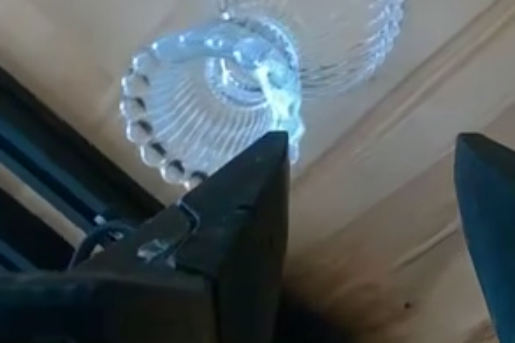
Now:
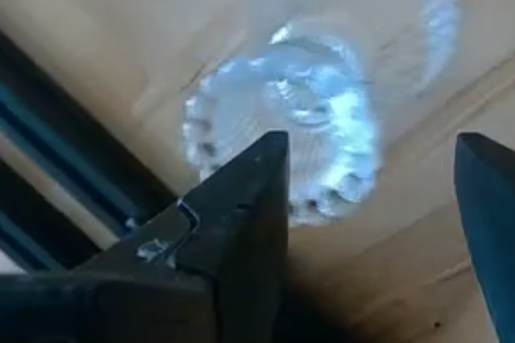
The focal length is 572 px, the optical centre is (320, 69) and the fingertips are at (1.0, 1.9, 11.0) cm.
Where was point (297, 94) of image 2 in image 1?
[236, 73]
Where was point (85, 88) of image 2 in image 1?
[48, 89]
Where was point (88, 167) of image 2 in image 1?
[54, 166]
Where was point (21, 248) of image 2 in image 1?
out of view
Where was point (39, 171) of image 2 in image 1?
[9, 174]
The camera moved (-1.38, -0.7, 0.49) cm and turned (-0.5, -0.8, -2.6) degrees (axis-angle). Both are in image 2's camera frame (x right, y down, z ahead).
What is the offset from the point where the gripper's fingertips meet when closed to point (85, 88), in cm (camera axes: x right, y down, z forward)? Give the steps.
Match in image 1: (48, 89)
Lens distortion: small
With the camera's turn undone = (48, 89) rotated by (0.5, 0.8, 2.6) degrees = (57, 72)
Disparity in x = 57 - 85 = -28 px
Pixels from centre = 57 - 320 = -263 px
Depth = (focal length × move right - pixels from centre × move ahead) / disparity = (572 × (-1.38) - (-263) × 0.49) / (-28) = (-789.36 - (-128.87)) / (-28) = -660.49 / (-28) = 23.6 cm
Right of the camera = (x - centre x) × depth / focal length = (85 - 320) × 23.6 / 572 = -9.7 cm
Down from the camera = (y - centre y) × depth / focal length = (88 - 69) × 23.6 / 572 = 0.8 cm
From the fingertips = (right, down, depth) - fingertips = (-9.7, 0.8, 23.6) - (1.0, 1.9, 11.0) = (-10.7, -1.1, 12.6) cm
Would the fingertips close on that exact spot? no
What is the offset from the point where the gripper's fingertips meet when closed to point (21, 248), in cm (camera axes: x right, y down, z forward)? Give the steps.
Match in image 1: out of view, so can't triangulate
Depth ≈ 24.8 cm
Right of the camera = (x - centre x) × depth / focal length = (21 - 320) × 24.8 / 572 = -13.0 cm
Down from the camera = (y - centre y) × depth / focal length = (248 - 69) × 24.8 / 572 = 7.8 cm
From the fingertips = (right, down, depth) - fingertips = (-13.0, 7.8, 24.8) - (1.0, 1.9, 11.0) = (-14.0, 5.9, 13.8) cm
Would the fingertips close on that exact spot? no
